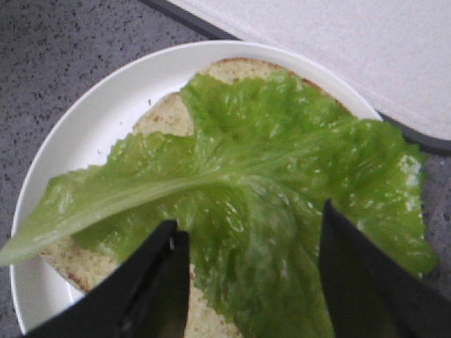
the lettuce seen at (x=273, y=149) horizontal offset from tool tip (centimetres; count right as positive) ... 1
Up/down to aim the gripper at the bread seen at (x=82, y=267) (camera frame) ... down
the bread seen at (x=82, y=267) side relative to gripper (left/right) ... left
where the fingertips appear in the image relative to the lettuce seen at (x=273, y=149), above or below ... below
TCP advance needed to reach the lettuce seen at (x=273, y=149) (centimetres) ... 7
